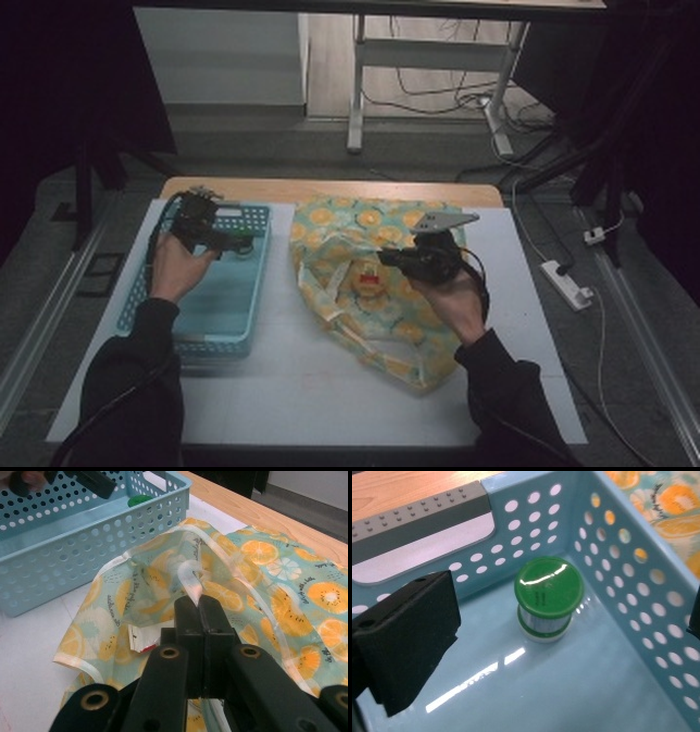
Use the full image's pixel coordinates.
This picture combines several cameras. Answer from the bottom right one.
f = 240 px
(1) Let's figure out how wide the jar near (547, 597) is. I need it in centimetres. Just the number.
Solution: 3.7
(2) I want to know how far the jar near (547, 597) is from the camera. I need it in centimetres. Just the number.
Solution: 13.2
